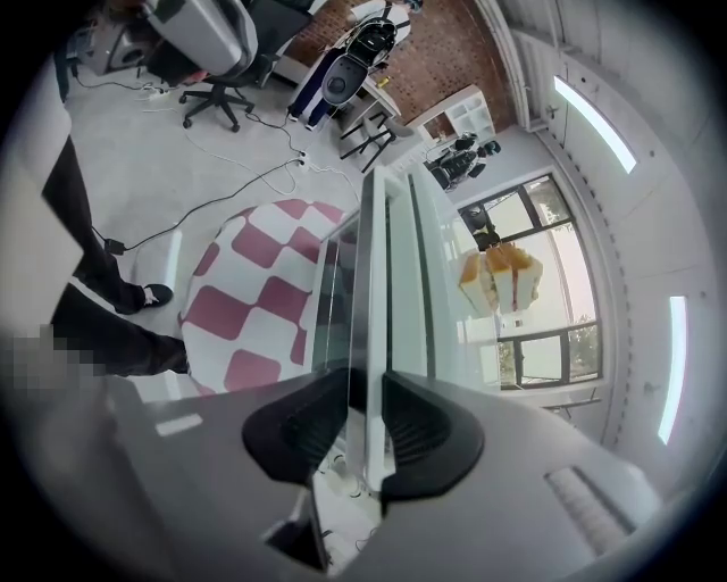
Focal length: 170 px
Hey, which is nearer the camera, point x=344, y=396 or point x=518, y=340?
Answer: Point x=344, y=396 is in front.
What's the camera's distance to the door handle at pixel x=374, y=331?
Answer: That's 10.8 centimetres.
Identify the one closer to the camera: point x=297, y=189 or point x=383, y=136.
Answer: It looks like point x=297, y=189 is nearer.
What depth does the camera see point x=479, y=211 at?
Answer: Looks like 158.0 centimetres.
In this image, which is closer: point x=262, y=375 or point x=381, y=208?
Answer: Point x=381, y=208 is nearer.
